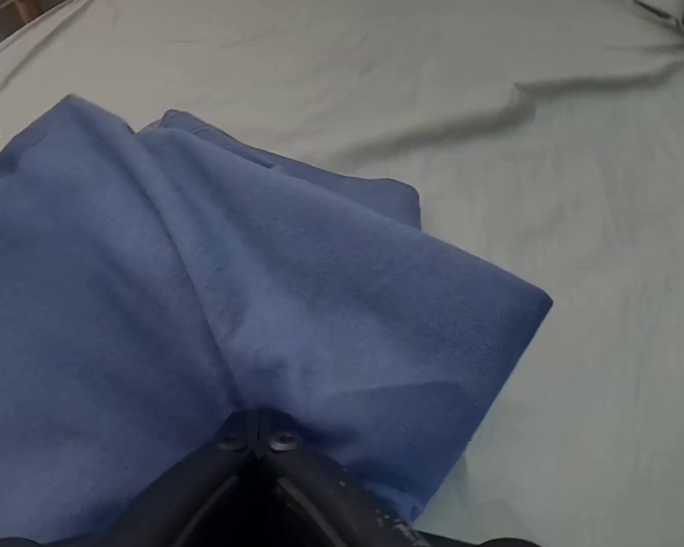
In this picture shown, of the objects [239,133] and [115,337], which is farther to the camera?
[239,133]

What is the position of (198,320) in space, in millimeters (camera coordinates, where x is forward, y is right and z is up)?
(111, -46, -16)

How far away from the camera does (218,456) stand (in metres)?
0.078

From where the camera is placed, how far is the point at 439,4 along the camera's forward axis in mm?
366

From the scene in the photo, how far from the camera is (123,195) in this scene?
0.122 m

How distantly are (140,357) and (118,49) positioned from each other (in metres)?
0.413

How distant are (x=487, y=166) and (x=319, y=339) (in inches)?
5.57

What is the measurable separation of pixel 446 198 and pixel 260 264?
0.103m

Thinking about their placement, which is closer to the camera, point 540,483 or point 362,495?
point 362,495

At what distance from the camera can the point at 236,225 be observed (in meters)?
0.120

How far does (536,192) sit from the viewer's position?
178 millimetres

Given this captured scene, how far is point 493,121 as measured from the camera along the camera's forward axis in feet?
0.697

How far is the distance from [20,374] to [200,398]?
0.065 metres

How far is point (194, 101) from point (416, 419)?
247 millimetres

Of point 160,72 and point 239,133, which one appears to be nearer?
point 239,133

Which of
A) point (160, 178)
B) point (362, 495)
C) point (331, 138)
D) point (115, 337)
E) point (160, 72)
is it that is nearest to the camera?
point (362, 495)

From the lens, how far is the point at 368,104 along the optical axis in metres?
0.219

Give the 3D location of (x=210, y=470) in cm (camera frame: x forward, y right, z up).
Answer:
(7.2, -2.8, -4.6)

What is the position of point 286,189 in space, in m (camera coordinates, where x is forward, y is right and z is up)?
(0.121, -0.018, 0.029)

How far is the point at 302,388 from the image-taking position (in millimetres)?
102

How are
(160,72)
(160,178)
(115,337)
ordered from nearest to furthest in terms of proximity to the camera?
(115,337) → (160,178) → (160,72)

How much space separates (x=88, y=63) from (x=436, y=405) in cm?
47.3

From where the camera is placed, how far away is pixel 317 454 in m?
0.082
